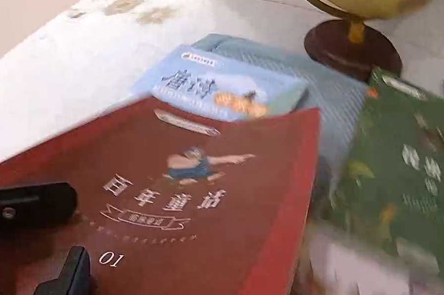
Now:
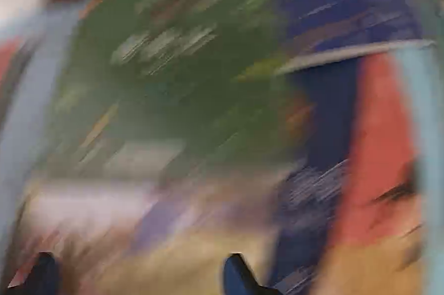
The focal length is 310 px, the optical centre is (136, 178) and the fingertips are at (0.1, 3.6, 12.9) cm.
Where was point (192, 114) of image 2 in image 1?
out of view
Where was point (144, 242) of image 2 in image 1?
out of view
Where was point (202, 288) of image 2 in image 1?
out of view
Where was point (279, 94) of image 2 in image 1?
out of view
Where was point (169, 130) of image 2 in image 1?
[432, 241]
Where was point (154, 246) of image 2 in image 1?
out of view
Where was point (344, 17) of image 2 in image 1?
out of view
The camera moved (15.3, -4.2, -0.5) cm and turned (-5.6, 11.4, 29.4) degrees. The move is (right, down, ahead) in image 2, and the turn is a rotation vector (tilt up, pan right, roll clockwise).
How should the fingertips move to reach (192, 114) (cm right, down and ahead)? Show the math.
In image 1: out of view, so can't triangulate
Depth: about 16.9 cm
Right of the camera: about 3.2 cm
Down from the camera: about -3.6 cm
Offset = (right, down, depth) - fingertips = (3.2, -3.6, 16.9) - (0.1, 3.6, 12.9) = (3.1, -7.2, 4.0) cm
Is that point where the fingertips would close? no
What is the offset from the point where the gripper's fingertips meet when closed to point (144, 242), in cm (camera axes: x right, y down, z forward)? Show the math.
In image 1: out of view, so can't triangulate
Depth: about 16.4 cm
Right of the camera = (x - centre x) * depth / focal length = (144 - 136) * 16.4 / 310 = 0.4 cm
Down from the camera = (y - centre y) * depth / focal length = (242 - 178) * 16.4 / 310 = 3.4 cm
Offset = (right, down, depth) - fingertips = (0.4, 3.4, 16.4) - (0.1, 3.6, 12.9) = (0.3, -0.2, 3.5) cm
Is that point where the fingertips would close? no
